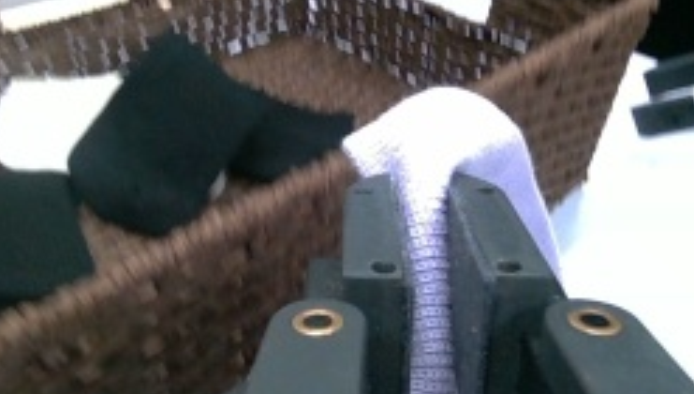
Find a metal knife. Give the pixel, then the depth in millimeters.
I don't see the metal knife anywhere in the frame.
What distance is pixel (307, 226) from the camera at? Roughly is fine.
177 mm.
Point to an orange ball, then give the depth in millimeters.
I don't see the orange ball anywhere in the frame.
